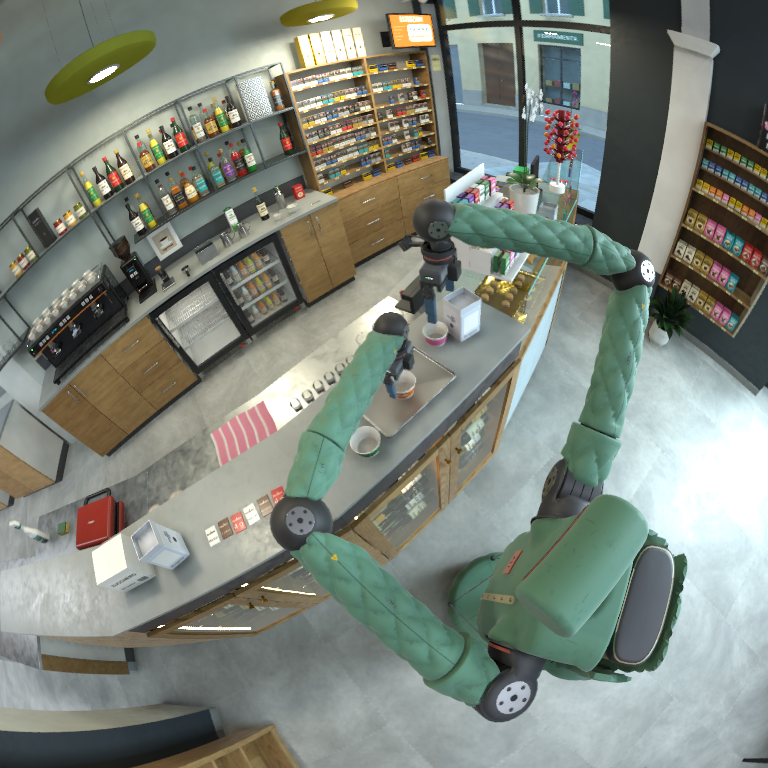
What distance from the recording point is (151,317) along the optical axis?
217.2 cm

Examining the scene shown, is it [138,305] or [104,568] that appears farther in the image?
[138,305]

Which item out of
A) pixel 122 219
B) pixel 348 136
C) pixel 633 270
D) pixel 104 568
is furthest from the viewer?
pixel 348 136

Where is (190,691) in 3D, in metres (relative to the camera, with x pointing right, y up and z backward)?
(-1.249, -1.985, -1.276)

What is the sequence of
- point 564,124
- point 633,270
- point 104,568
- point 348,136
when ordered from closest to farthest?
point 633,270 < point 104,568 < point 564,124 < point 348,136

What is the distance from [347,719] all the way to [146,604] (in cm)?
133.6

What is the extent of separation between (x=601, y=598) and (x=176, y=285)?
9.300ft

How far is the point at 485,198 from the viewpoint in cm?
109.8

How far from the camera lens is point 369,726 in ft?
3.766

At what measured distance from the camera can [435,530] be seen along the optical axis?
5.932 feet

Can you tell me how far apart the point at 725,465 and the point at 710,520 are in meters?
0.487

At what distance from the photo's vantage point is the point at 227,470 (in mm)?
978

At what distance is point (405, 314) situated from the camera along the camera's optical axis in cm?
164.0

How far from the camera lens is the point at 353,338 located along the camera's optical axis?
62.95 inches

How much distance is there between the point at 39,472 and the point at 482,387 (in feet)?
13.620

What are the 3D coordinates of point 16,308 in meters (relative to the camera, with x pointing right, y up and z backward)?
(-3.109, 0.639, -1.585)

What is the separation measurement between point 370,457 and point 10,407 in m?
3.887

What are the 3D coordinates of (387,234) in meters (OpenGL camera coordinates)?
(0.037, 1.590, -3.366)

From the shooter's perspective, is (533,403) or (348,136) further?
(348,136)

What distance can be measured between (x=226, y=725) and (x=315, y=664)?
82.5cm

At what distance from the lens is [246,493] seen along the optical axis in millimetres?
921

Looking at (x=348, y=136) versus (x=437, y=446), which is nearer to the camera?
(x=437, y=446)

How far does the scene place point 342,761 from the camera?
3.295 feet
